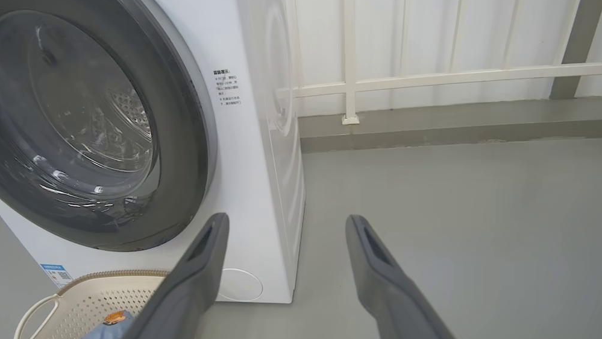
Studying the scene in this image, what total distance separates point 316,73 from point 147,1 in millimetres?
939

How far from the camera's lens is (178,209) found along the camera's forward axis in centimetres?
44.7

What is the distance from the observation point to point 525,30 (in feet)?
3.53

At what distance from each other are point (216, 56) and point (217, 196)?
0.721 ft

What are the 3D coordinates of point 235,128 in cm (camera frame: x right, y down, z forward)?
(-9.2, -5.7, 41.4)

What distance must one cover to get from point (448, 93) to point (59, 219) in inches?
53.60

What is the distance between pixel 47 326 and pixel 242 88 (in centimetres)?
57.0

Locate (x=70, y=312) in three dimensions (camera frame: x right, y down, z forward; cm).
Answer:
(-46.0, 28.7, 54.7)

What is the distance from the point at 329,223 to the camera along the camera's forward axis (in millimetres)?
852

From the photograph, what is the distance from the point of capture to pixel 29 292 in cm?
71.7

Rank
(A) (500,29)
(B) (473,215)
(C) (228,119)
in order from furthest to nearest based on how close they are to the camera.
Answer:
(A) (500,29)
(B) (473,215)
(C) (228,119)

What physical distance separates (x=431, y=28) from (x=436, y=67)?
0.15 metres

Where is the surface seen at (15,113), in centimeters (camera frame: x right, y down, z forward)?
(-47.8, -9.5, 45.2)

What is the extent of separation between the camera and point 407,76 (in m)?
1.20

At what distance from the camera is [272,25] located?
51.3cm

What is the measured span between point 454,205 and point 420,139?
374 millimetres

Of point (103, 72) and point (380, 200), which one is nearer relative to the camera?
point (103, 72)

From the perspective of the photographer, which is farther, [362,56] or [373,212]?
[362,56]

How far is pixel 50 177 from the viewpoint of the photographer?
0.49 m

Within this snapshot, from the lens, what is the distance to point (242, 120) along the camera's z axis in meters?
0.41

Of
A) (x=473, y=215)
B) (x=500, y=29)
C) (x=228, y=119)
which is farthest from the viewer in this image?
(x=500, y=29)

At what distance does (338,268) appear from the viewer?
713 millimetres

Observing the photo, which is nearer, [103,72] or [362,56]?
[103,72]
